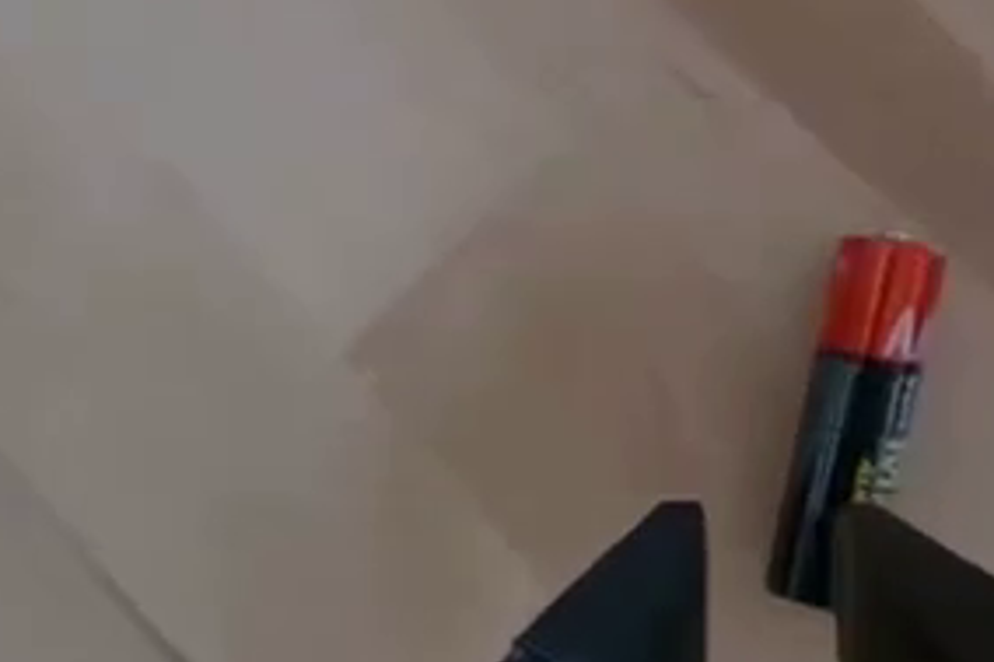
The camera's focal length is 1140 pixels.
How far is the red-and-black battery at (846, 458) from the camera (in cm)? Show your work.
Real span ≈ 4.9 cm
Endpoints: (814, 605), (896, 235)
Span in pixels = sqrt((896 - 814)^2 + (605 - 235)^2) = 379 px
Depth = focal length * real span / span in pixels = 1140 * 4.9 / 379 = 14.7 cm
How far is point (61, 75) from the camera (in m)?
0.16
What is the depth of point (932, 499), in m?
0.16
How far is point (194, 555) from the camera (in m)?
0.16
